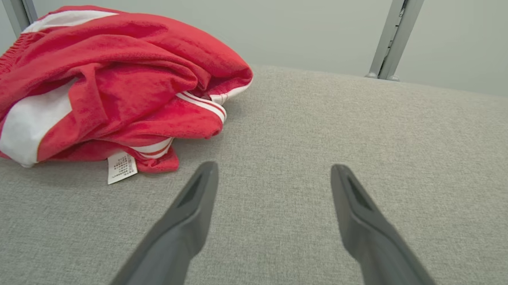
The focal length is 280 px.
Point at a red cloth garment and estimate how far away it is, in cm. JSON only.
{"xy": [111, 81], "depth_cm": 20.9}
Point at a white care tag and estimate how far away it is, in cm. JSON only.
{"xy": [121, 163], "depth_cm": 24.2}
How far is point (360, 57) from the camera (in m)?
0.818
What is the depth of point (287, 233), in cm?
21.5
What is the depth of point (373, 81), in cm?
46.3
